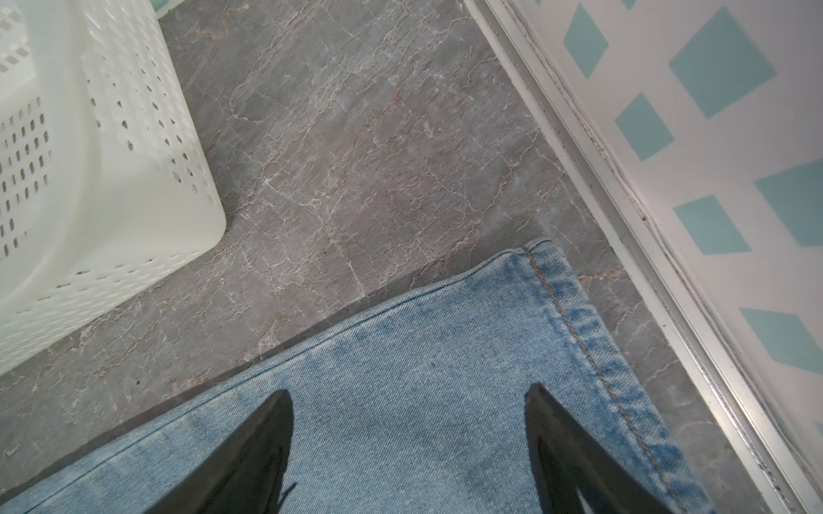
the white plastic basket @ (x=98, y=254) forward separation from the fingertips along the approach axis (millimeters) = 33
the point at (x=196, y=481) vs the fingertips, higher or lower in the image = lower
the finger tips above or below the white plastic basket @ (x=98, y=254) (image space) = below
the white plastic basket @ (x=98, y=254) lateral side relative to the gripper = left
